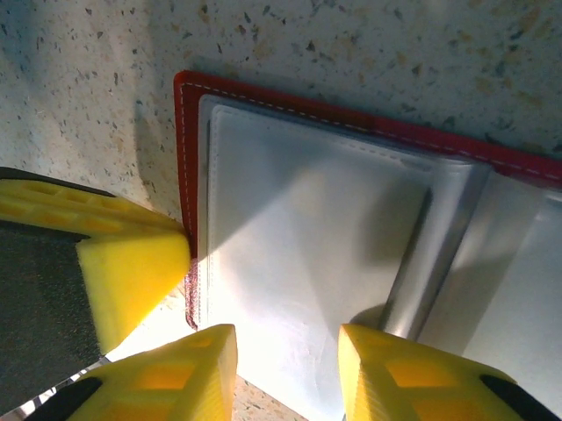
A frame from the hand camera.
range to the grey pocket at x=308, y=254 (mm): 92
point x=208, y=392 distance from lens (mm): 64
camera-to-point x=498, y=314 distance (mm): 78
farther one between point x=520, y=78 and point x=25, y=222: point x=25, y=222
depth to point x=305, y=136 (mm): 80
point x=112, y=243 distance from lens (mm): 92
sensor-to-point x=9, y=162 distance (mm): 195
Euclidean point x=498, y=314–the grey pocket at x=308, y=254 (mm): 46
